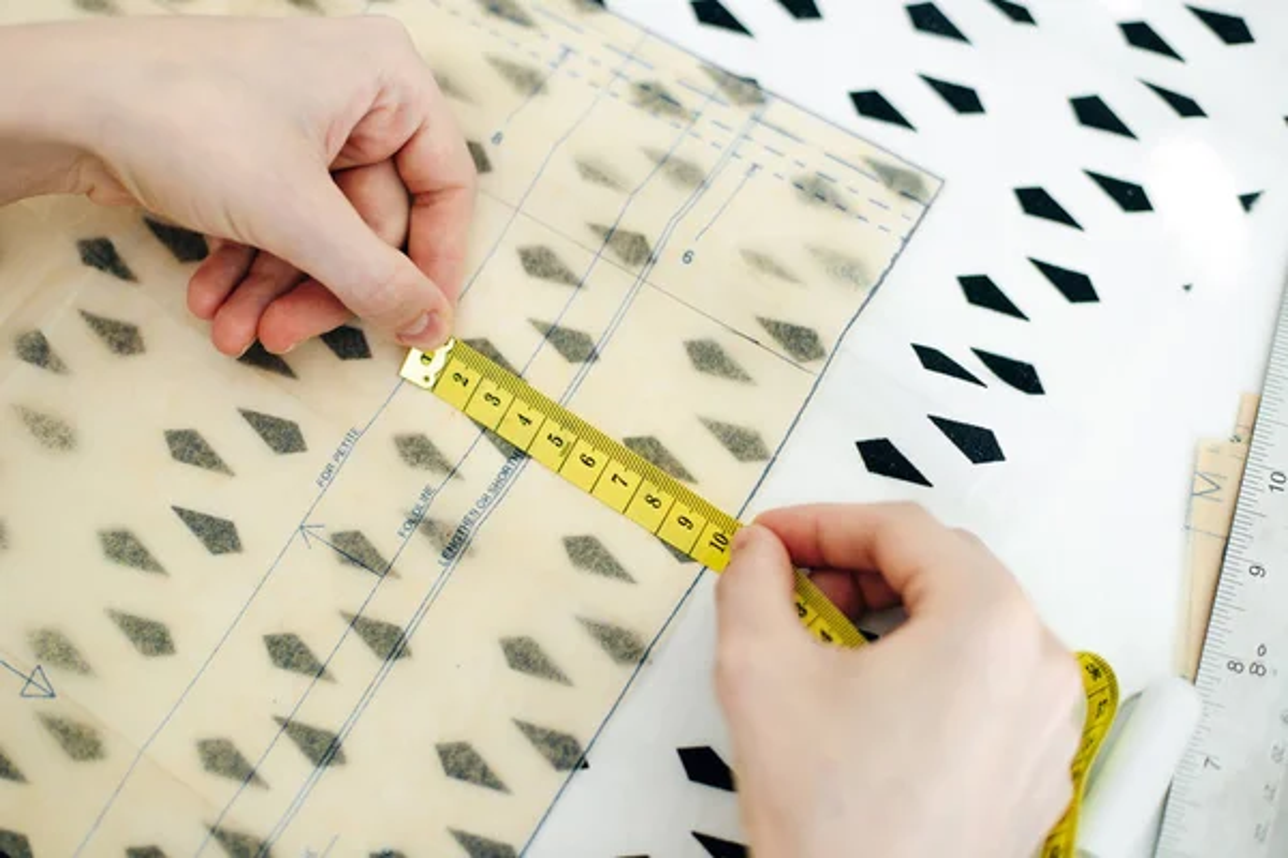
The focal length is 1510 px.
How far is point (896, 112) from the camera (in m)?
0.423
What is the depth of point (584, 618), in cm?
38.3
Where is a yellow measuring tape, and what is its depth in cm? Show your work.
Position in the image: (679, 513)
Edge pixels: (408, 352), (1091, 758)
Size in the image = √((1091 - 408)² + (758 - 352)²) = 795 px
Physical size ≈ 20.5 cm
Depth = focal length · physical size / size in the image = 1510 · 20.5 / 795 = 38.9 cm
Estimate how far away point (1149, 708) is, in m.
0.368
